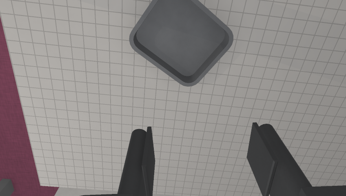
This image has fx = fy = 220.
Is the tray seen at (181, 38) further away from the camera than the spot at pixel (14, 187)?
nope
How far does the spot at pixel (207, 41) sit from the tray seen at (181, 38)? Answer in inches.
1.8 inches
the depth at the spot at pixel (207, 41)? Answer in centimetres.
37.3 centimetres
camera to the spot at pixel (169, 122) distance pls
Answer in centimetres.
45.1 centimetres
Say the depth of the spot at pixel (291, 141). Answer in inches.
18.7 inches
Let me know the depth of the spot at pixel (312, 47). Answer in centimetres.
38.2 centimetres
